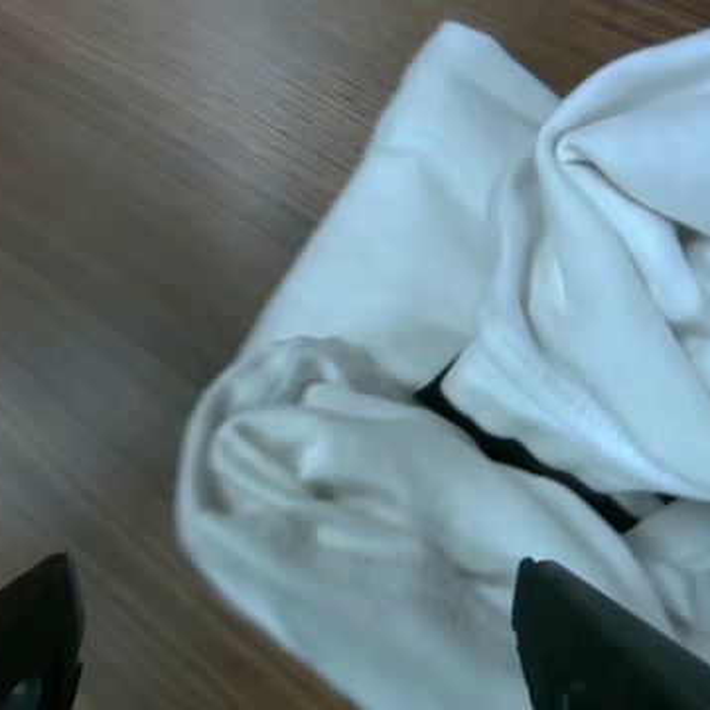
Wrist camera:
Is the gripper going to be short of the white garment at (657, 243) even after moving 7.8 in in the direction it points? no
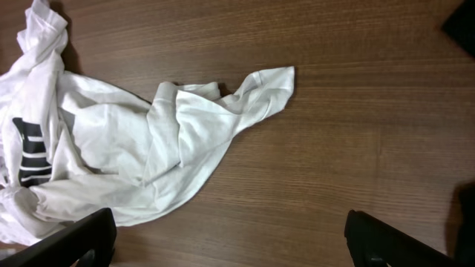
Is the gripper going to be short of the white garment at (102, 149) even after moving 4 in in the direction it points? yes
